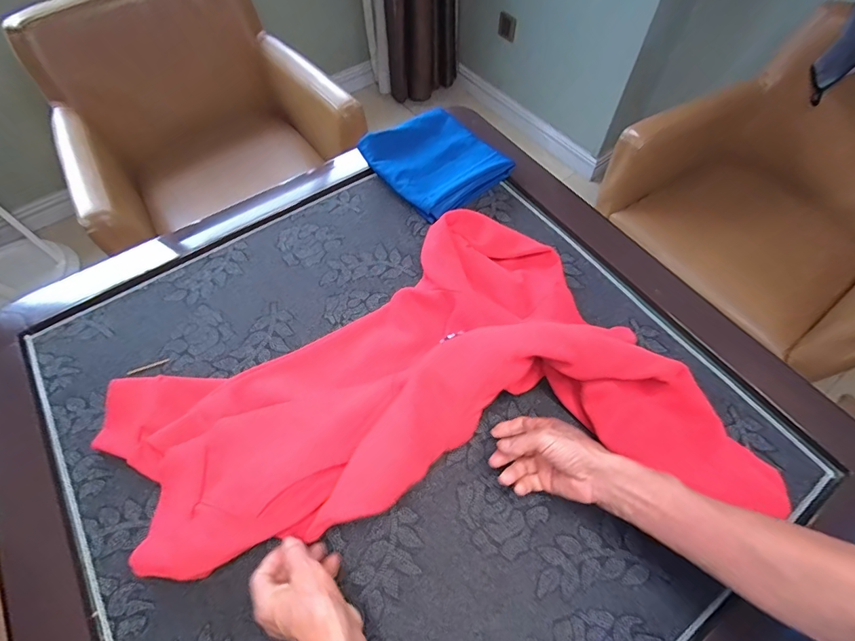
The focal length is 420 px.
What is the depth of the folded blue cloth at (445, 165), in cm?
76.4
